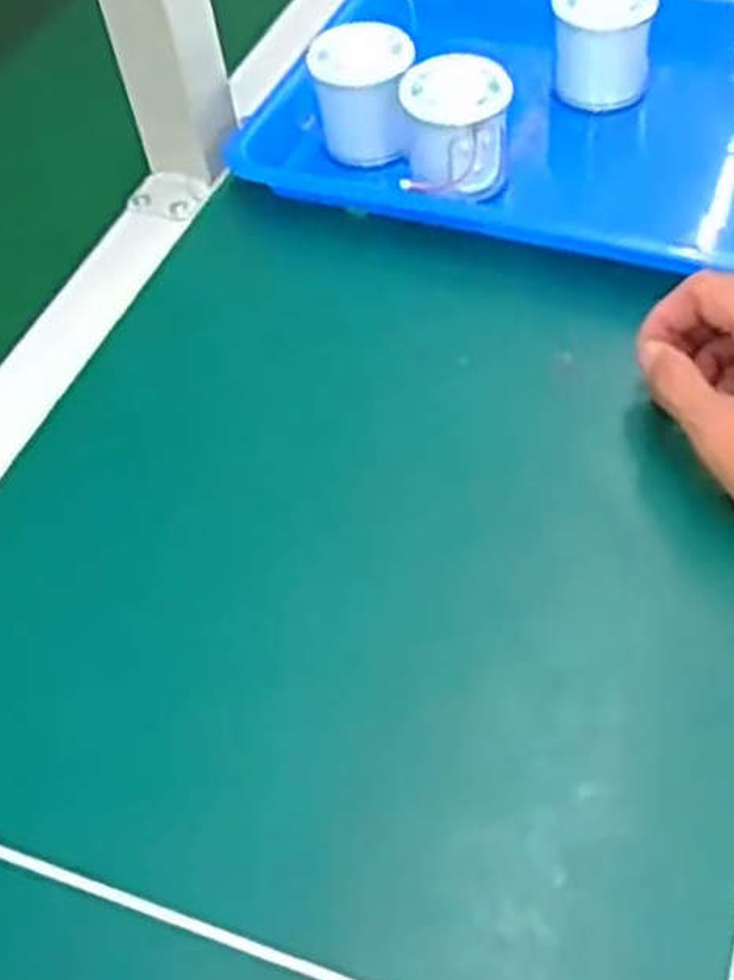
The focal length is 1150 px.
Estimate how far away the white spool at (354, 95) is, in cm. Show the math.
Edge pixels: (360, 22), (360, 168)
Real size ≈ 7.9 cm
Apparent size = 168 - 22 = 146 px
Depth = focal length * real size / apparent size = 1150 * 7.9 / 146 = 62.2 cm
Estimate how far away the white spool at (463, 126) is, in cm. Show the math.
Edge pixels: (455, 52), (455, 197)
Real size ≈ 7.6 cm
Apparent size = 197 - 52 = 145 px
Depth = focal length * real size / apparent size = 1150 * 7.6 / 145 = 60.3 cm
